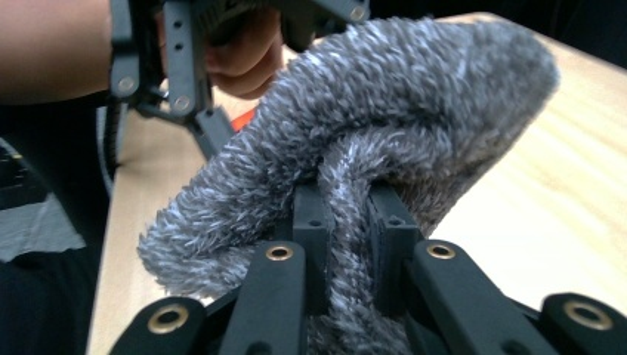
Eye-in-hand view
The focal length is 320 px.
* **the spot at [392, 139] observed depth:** 8cm
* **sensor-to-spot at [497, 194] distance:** 26cm
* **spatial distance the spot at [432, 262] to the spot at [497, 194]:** 24cm
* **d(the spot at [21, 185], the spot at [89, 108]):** 101cm
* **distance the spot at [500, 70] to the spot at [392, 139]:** 3cm
